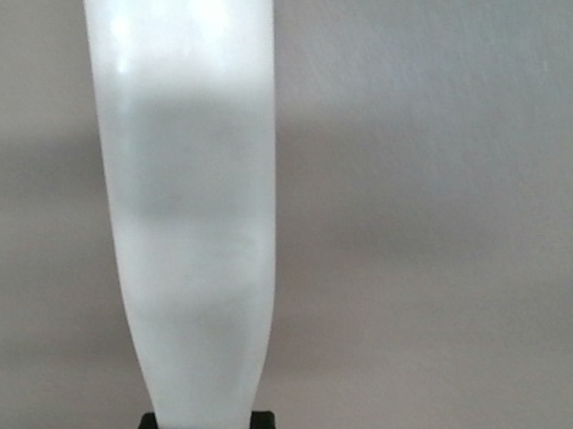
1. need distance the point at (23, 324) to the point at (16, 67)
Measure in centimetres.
About 10.9 centimeters.
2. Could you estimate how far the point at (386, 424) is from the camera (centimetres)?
About 24.8 centimeters.
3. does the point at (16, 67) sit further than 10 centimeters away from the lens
Yep.
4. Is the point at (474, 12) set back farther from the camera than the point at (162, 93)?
Yep.
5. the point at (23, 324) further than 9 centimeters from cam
Yep.
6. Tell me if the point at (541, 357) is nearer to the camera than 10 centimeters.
Nope.
